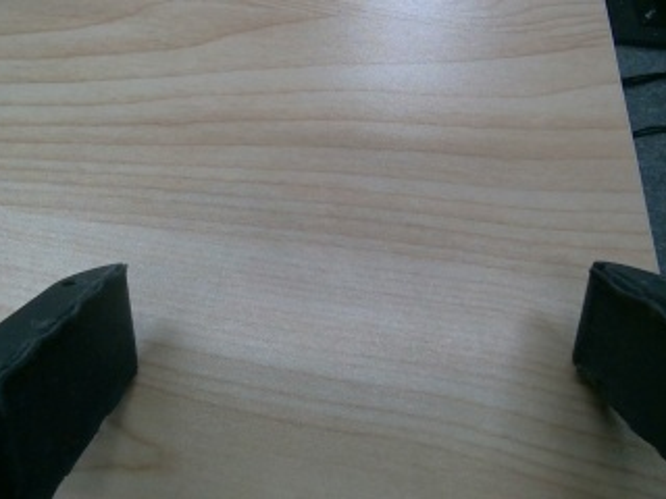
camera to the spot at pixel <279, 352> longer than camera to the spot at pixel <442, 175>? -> No
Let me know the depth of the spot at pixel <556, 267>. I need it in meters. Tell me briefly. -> Around 0.112 m.
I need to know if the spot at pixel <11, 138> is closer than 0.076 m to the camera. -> No
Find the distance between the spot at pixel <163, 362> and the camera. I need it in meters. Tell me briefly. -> 0.098 m or so.
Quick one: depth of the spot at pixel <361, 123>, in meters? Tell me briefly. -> Maybe 0.130 m.
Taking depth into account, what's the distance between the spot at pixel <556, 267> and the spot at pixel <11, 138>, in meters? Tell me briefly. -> About 0.150 m.
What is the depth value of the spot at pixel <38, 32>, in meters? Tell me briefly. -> About 0.143 m from the camera.
